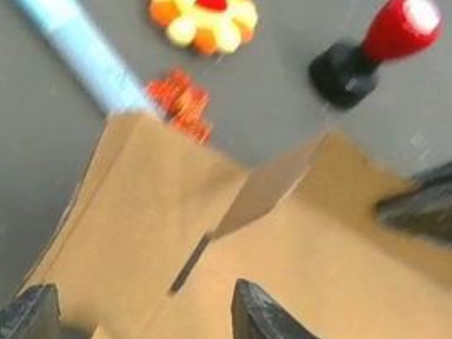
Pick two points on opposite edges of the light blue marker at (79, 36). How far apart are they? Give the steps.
Real size ≈ 2.5 cm
Endpoints: (58, 53), (95, 24)
Apparent size = √((95 - 58)² + (53 - 24)²) = 47 px
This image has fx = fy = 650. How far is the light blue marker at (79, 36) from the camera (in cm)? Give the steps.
Depth = focal length × real size / apparent size = 650 × 2.5 / 47 = 34.6 cm
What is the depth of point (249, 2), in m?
0.394
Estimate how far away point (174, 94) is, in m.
0.347
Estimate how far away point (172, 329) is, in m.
0.272
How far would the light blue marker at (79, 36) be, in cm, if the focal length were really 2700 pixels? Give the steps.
Depth = focal length × real size / apparent size = 2700 × 2.5 / 47 = 143.6 cm
